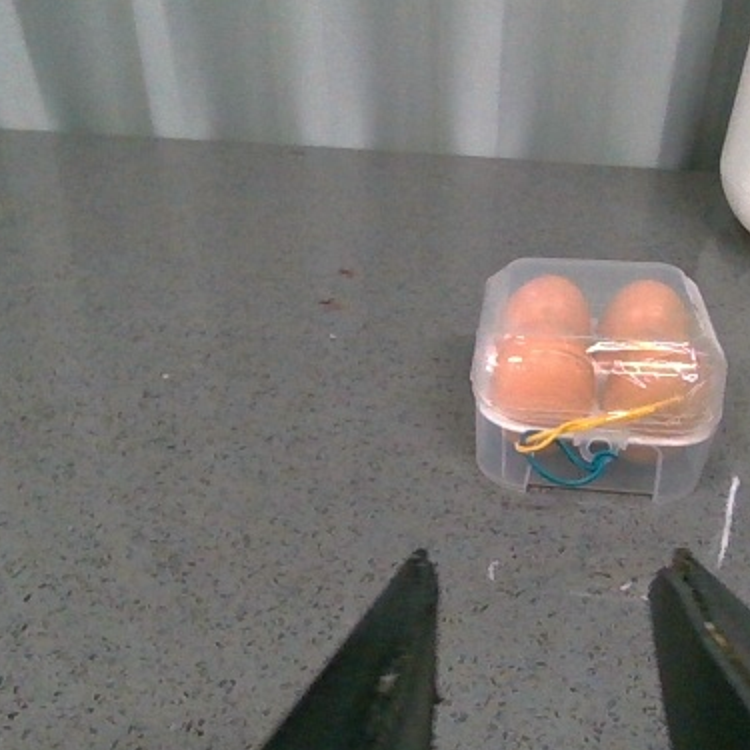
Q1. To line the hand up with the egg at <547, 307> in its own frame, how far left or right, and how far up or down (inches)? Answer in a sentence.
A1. It's 1.0 in right and 2.6 in down in the gripper's frame.

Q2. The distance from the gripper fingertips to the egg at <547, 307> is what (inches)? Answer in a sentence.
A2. That's about 10.0 in.

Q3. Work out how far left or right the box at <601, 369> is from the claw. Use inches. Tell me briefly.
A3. Should be 1.7 in right.

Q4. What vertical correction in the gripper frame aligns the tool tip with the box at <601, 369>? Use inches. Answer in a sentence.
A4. Go 2.9 in down.

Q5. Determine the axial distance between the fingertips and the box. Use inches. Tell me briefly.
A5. Close to 7.9 in.

